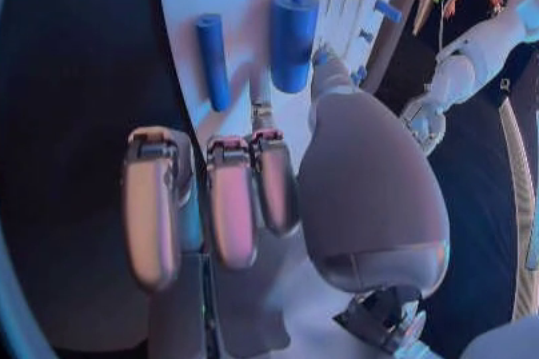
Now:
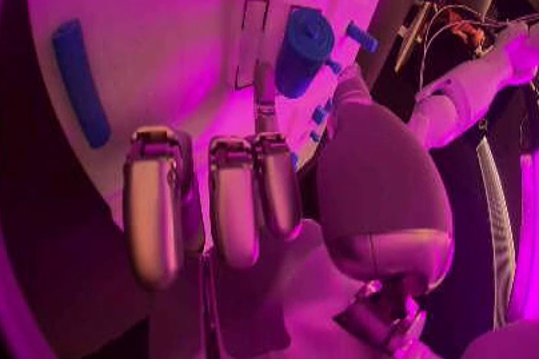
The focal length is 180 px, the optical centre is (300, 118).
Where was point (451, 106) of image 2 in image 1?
[470, 65]
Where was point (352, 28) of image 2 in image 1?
[379, 2]
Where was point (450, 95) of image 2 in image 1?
[468, 55]
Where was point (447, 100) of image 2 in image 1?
[466, 60]
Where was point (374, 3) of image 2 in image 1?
out of view
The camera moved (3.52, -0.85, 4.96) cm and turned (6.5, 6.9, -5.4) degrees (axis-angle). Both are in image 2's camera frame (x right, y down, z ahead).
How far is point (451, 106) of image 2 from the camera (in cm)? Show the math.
In image 1: (470, 65)
Lens distortion: too large to triangulate
Depth: about 29.8 cm
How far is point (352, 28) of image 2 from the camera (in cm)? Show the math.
In image 1: (379, 2)
Lens distortion: too large to triangulate
Depth: about 21.7 cm
